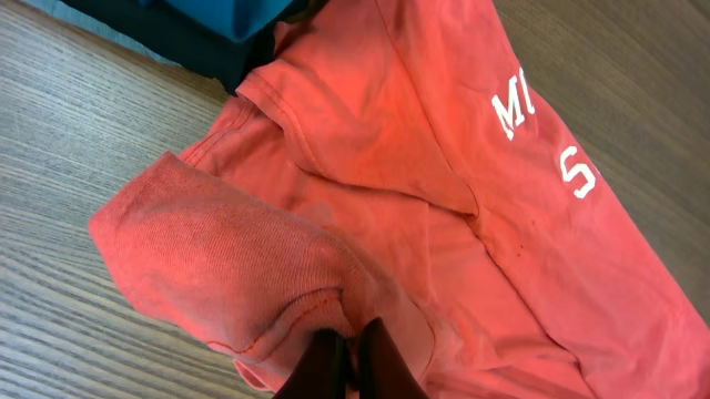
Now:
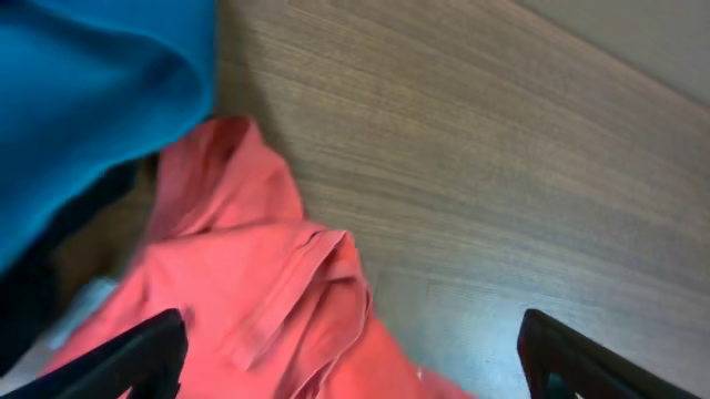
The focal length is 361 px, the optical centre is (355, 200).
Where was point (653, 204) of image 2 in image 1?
[680, 137]
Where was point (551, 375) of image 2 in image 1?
on the gripper
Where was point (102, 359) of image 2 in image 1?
on the gripper
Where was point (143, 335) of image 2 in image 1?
on the gripper
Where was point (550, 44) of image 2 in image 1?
out of view
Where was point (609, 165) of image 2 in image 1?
[653, 95]
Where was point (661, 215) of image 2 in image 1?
[684, 148]
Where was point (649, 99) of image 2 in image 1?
out of view
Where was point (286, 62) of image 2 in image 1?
out of view
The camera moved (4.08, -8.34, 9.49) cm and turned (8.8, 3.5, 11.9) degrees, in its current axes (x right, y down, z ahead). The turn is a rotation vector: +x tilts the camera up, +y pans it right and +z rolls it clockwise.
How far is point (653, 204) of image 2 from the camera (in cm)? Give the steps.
In image 1: (680, 137)
Lens distortion: small
With the camera's turn undone = (680, 137) rotated by (-8.8, -3.5, -11.9) degrees = (622, 136)
Disparity in y = 136 - 204 = -68 px
Pixels from centre = 136 - 200 = -64 px
Depth = (focal length * move down - pixels from centre * move ahead) / disparity = (361 * (-8.34) - (-64) * 9.49) / (-68) = (-3010.74 - (-607.36)) / (-68) = -2403.38 / (-68) = 35.3 cm
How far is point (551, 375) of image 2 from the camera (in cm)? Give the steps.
In image 1: it moves with the camera, so can't triangulate
Depth: about 8.1 cm
